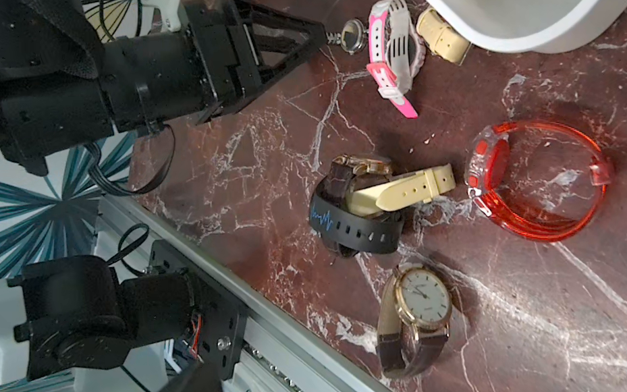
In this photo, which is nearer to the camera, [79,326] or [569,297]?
[569,297]

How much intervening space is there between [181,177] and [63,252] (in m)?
0.296

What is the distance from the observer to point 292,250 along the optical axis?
17.06 inches

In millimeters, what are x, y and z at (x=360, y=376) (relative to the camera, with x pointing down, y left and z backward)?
(126, -40, -370)

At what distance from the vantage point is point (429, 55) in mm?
308

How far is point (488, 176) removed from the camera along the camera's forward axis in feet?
0.799

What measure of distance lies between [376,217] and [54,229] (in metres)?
0.618

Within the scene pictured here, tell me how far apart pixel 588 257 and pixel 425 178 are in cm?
10.3

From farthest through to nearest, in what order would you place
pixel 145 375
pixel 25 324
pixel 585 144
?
pixel 145 375 > pixel 25 324 > pixel 585 144

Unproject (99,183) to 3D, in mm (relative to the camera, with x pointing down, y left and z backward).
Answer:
(-26, 303, -771)

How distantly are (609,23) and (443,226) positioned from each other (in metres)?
0.159

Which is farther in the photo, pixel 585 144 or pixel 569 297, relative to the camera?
pixel 569 297

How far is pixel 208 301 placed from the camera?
51.9cm

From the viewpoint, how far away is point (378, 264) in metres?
0.352

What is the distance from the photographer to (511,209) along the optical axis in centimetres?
26.4

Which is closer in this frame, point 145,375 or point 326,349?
point 326,349

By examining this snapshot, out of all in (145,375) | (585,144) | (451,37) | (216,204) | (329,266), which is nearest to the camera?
(585,144)

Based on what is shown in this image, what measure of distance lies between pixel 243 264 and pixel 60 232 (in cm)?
40.7

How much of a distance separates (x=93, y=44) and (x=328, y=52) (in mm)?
174

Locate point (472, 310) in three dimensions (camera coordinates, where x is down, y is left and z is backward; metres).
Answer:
(0.068, -0.103, -0.289)

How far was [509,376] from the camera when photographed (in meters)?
0.271

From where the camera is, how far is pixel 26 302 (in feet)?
1.447

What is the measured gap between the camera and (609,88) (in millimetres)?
215
